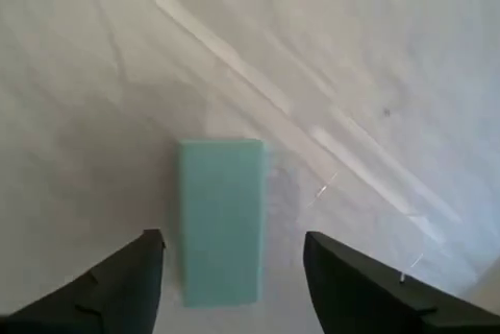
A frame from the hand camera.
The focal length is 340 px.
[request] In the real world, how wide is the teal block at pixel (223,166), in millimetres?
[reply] 32 millimetres
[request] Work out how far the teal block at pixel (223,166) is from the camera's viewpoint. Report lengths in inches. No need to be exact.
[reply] 5 inches
